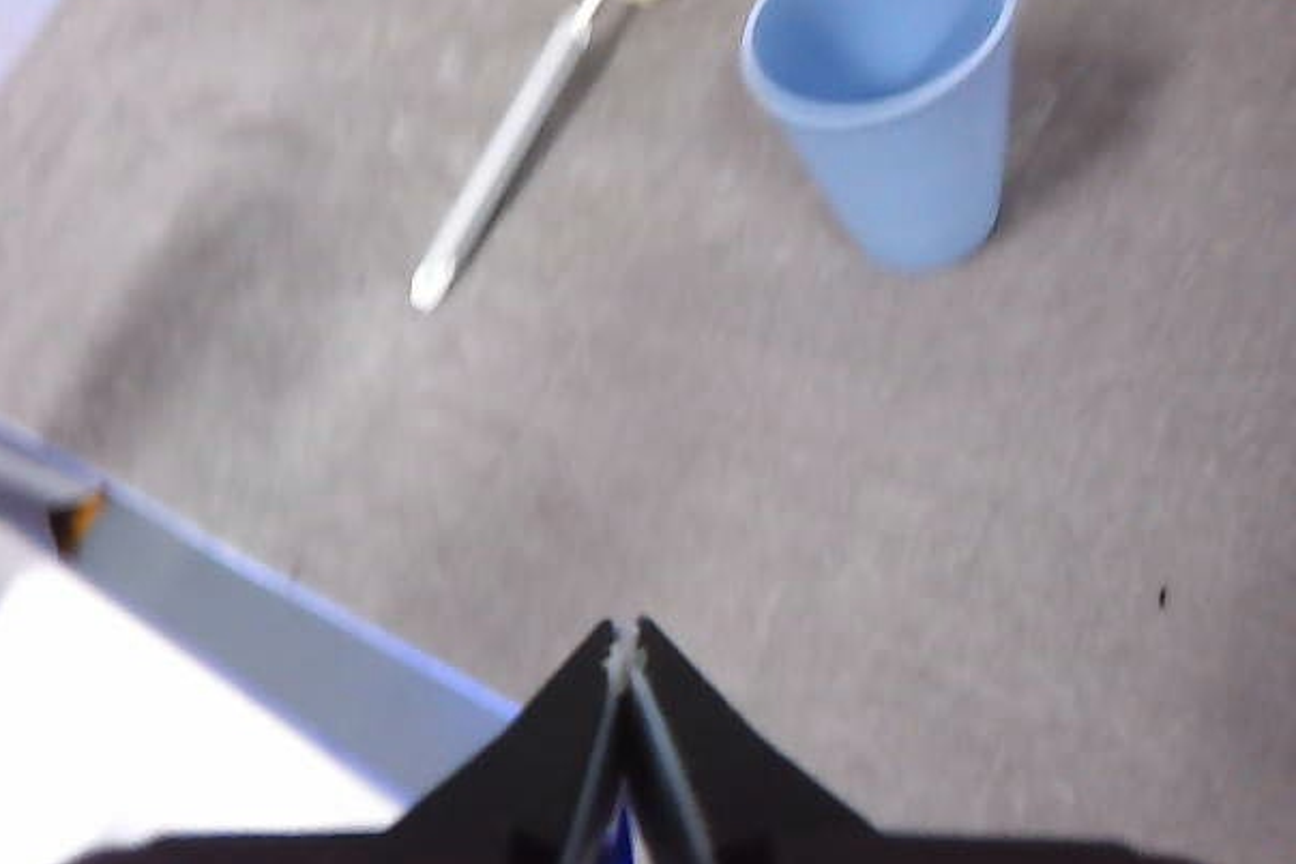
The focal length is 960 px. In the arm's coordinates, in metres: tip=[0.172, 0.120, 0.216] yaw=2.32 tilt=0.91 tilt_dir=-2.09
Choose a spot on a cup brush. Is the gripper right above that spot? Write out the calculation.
Cup brush: at (507, 129)
Where the gripper would land: (861, 832)
Gap right in the picture ≈ -0.137 m
Gap up in the picture ≈ 0.335 m
Picture right, in the arm's axes = (cos(yaw), sin(yaw)) = (cos(2.32), sin(2.32)) = (-0.681, 0.732)
Picture up, in the arm's axes = (-sin(yaw), cos(yaw)) = (-0.732, -0.681)
Move = gap right × picture right + gap up × picture up = -0.137 × (-0.681, 0.732) + 0.335 × (-0.732, -0.681) = (-0.152, -0.328) m
New position = tip + move = (0.172, 0.120) + (-0.152, -0.328) = (0.020, -0.208) m
Length of the move = √((-0.152)² + (-0.328)²) = 0.362 m
Lined up (within 0.02 m)? 0.362 ≥ 0.02, so no
